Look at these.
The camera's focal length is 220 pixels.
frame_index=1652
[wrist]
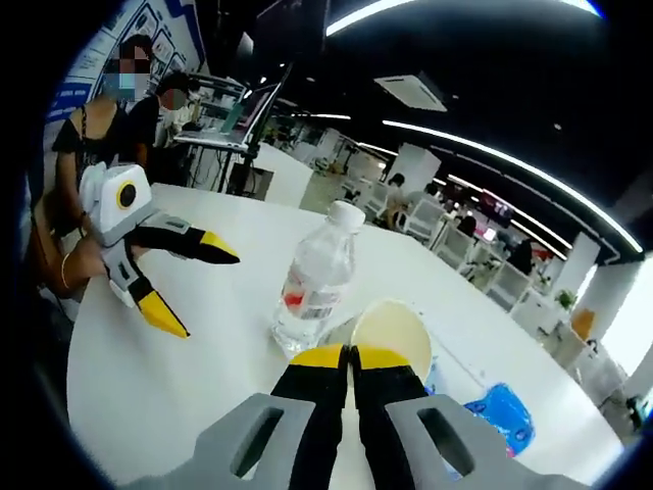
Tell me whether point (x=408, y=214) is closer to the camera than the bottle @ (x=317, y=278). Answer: No.
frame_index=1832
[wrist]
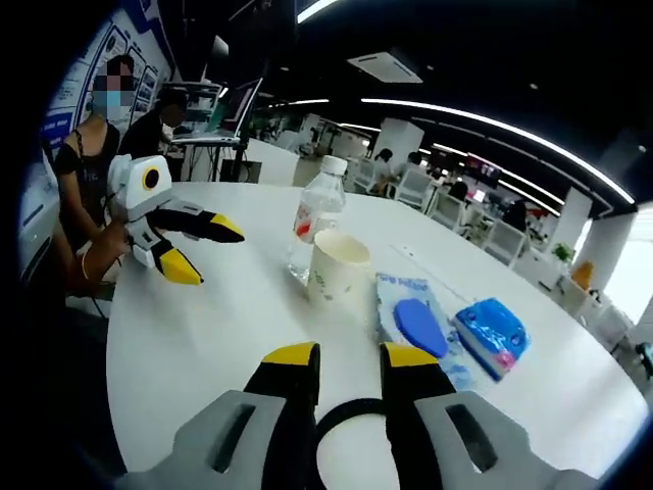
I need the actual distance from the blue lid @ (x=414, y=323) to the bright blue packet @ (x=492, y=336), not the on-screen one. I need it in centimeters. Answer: Best guess: 12.8 cm.
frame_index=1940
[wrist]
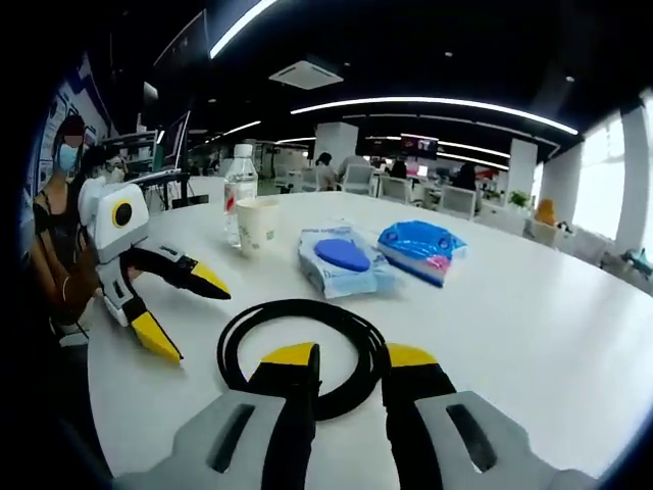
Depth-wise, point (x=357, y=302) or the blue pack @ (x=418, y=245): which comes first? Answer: Point (x=357, y=302), I think.
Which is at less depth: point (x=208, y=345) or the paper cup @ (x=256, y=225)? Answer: Point (x=208, y=345) is nearer.
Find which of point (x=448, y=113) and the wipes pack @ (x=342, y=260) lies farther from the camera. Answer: Probably point (x=448, y=113).
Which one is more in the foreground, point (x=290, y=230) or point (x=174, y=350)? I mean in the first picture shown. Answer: Point (x=174, y=350) is nearer.
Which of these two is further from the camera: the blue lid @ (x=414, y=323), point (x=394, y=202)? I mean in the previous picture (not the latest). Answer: I'd go with point (x=394, y=202).
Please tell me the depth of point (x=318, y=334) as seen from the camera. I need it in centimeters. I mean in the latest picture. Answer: 19.2 cm.
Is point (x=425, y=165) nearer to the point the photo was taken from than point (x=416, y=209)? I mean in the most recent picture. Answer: No.
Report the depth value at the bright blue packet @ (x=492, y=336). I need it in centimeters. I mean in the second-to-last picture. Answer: Roughly 24.9 cm.
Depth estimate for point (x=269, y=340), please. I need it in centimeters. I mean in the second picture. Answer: Estimated at 20.8 cm.
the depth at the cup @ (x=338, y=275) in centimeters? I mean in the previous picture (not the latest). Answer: Somewhere near 24.4 cm.
